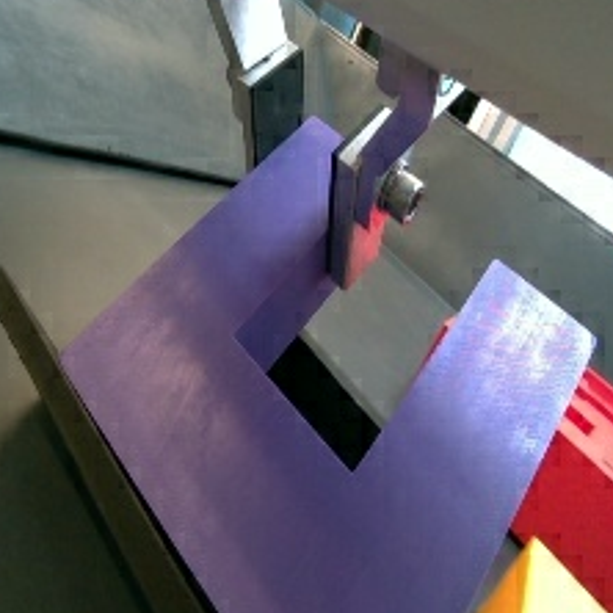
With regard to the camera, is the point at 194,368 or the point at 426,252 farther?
the point at 426,252

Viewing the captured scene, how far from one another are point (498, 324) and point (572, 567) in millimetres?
132

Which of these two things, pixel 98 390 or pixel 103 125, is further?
pixel 103 125

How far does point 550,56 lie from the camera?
8.7 cm

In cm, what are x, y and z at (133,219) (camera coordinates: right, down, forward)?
(-10.8, -4.1, 26.4)

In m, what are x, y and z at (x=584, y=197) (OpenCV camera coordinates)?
(0.370, -0.109, 0.588)

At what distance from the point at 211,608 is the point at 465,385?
3.95 inches

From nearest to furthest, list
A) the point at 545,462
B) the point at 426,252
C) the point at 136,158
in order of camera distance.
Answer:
1. the point at 545,462
2. the point at 136,158
3. the point at 426,252

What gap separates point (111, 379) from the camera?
0.496 feet

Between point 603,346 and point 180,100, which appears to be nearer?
point 180,100

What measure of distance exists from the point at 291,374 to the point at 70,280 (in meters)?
0.111

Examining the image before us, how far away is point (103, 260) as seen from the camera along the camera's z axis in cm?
21.6

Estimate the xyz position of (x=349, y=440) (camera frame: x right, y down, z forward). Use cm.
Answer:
(1.5, 3.5, 14.9)

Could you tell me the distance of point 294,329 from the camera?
197 millimetres

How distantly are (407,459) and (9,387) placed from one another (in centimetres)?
13.3

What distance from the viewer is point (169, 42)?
0.358 metres

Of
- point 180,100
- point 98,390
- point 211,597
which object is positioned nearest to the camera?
point 211,597

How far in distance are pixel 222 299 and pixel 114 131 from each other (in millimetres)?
190

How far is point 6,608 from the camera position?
3.86 inches

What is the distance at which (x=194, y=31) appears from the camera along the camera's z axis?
387 millimetres

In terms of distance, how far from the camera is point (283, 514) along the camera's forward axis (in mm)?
132

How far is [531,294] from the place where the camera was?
17.7 centimetres

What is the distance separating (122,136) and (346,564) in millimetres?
274
